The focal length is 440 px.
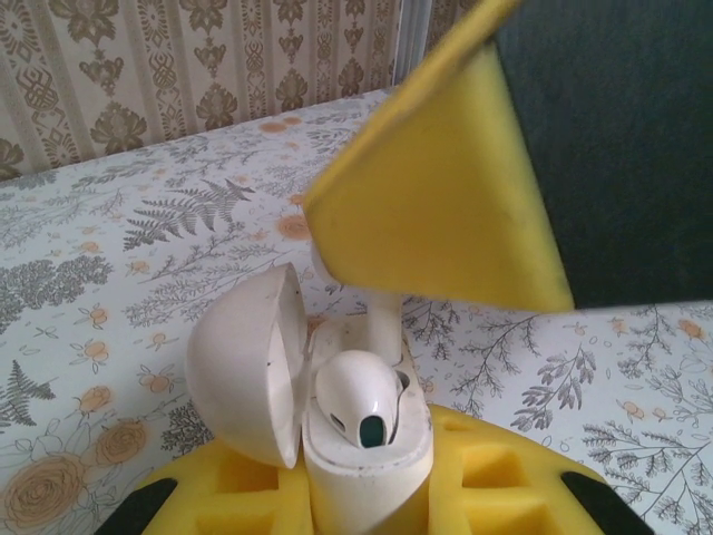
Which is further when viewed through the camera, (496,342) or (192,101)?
(192,101)

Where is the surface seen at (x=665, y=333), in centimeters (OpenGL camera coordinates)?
(26.3, -5.7, -37.0)

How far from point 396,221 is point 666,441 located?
1.075ft

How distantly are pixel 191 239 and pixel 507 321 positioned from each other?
0.991ft

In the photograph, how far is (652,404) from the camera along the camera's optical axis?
31.2cm

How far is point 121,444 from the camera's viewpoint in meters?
0.257

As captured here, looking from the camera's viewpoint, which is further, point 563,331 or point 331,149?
point 331,149

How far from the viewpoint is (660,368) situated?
1.114 feet

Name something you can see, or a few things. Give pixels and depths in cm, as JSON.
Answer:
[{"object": "white charging case", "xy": [359, 474], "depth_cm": 5.8}]

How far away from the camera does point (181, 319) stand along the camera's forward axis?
0.338m

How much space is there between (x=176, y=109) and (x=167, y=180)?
14.1 centimetres

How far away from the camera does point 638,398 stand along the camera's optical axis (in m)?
0.315

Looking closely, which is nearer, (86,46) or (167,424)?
(167,424)

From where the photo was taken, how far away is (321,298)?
37.0cm

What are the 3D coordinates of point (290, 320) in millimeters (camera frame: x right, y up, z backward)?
(-13, -9, -78)

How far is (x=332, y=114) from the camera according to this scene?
71.2 cm

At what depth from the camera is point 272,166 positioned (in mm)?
551

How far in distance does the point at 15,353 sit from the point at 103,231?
151mm
